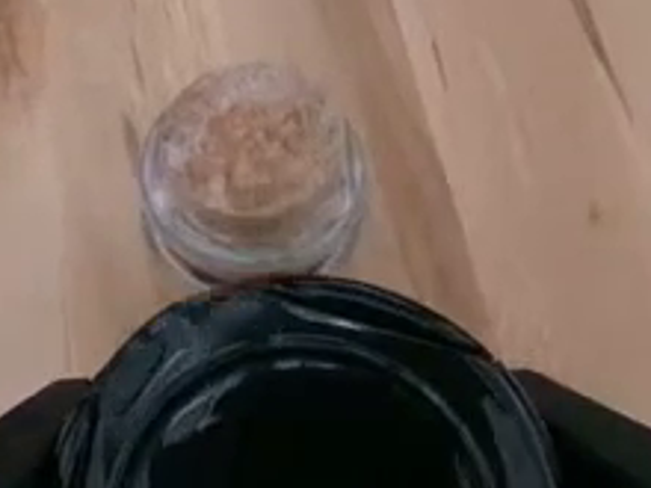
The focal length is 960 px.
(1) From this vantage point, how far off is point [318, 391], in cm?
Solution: 7.9
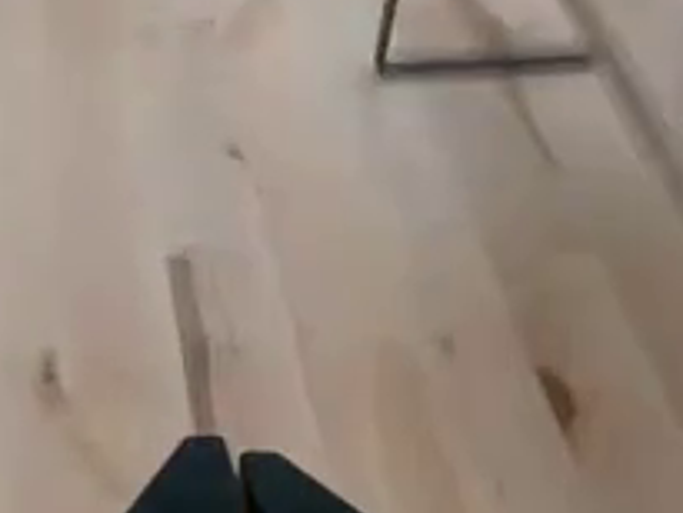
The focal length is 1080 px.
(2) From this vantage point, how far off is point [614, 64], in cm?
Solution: 32.2
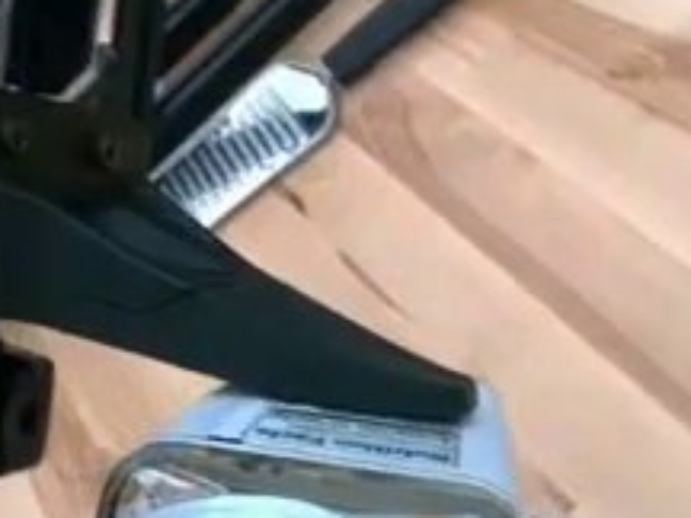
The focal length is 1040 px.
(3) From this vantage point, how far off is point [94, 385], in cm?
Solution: 49.2
